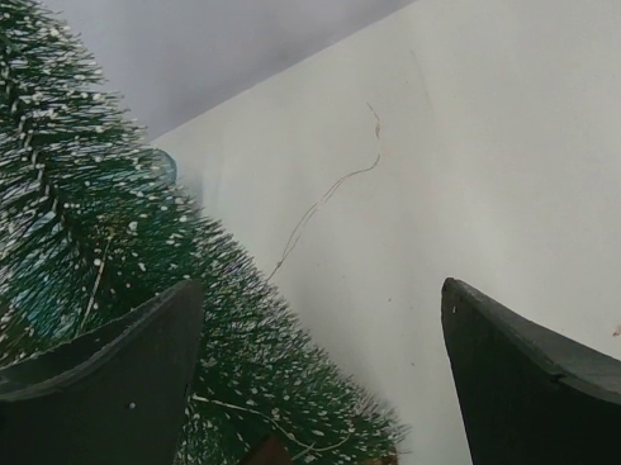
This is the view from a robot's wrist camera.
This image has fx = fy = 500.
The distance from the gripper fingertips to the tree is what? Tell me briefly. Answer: The tree lies roughly 92 mm from the fingertips.
